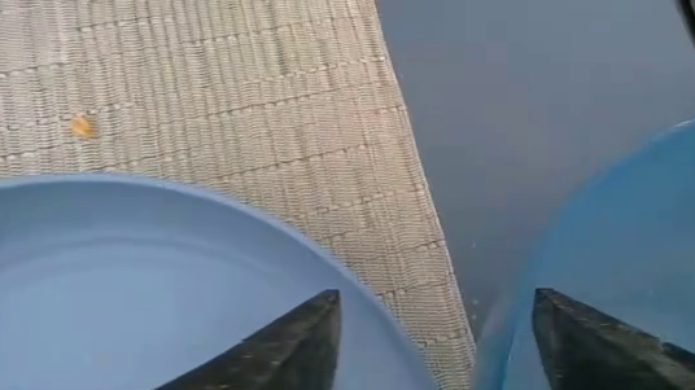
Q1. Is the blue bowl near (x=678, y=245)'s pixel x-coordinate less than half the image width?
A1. no

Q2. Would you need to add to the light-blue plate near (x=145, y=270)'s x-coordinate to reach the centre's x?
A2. yes

